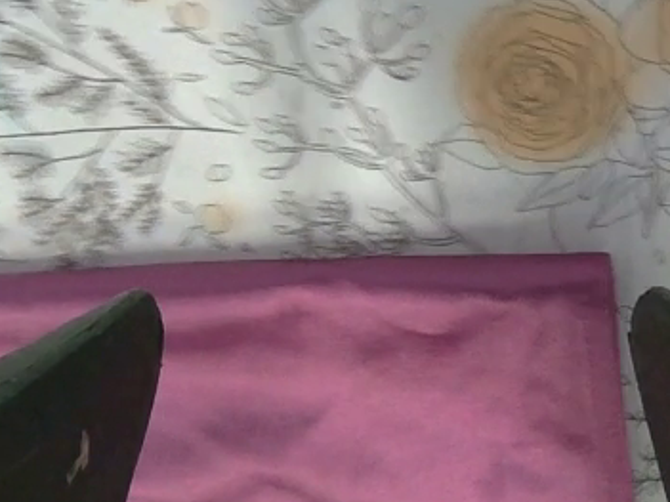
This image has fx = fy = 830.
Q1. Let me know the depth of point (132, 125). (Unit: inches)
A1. 9.0 inches

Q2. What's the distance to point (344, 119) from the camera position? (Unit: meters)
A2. 0.204 meters

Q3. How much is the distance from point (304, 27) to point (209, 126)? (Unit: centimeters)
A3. 3.9 centimeters

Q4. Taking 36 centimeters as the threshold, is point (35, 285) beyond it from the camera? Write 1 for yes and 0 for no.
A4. 0

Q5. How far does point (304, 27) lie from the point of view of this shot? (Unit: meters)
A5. 0.199 meters

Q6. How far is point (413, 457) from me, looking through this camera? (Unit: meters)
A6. 0.235 meters

